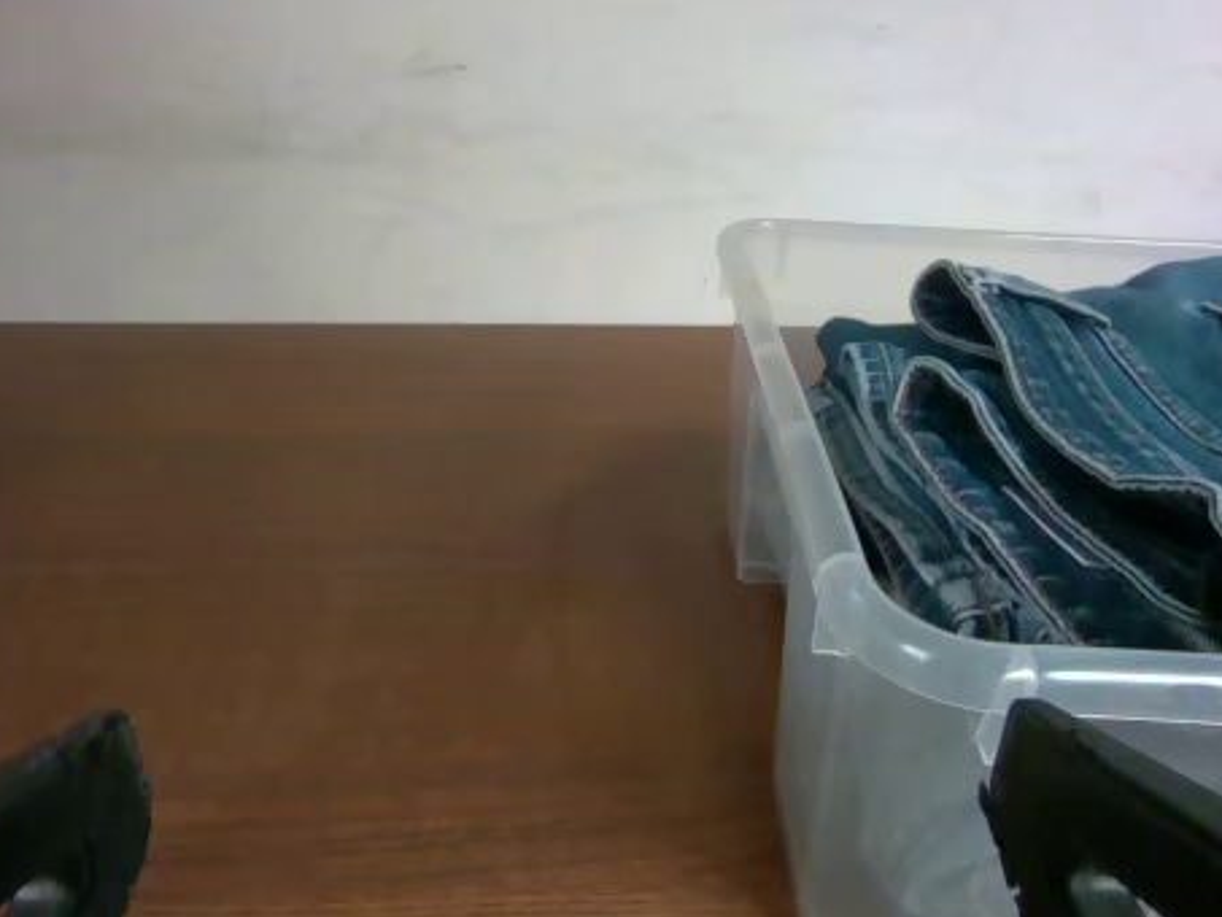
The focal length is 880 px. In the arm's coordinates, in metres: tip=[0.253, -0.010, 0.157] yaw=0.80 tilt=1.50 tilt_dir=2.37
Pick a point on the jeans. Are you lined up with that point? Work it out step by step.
Jeans: pixel (1164, 430)
Spot straight below the gripper: below the image
Gap right in the image: about 0.188 m
Gap up in the image: about 0.177 m
Image right, in the arm's axes = (cos(yaw), sin(yaw)) = (cos(0.80), sin(0.80)) = (0.697, 0.717)
Image up, in the arm's axes = (-sin(yaw), cos(yaw)) = (-0.717, 0.697)
Move = gap right * image right + gap up * image up = 0.188 * (0.697, 0.717) + 0.177 * (-0.717, 0.697) = (0.004, 0.258) m
Target = tip + move = (0.253, -0.010) + (0.004, 0.258) = (0.257, 0.248) m
Distance to move = sqrt(0.004^2 + 0.258^2) = 0.258 m
Lined up (within 0.02 m)? 0.258 >= 0.02, so no
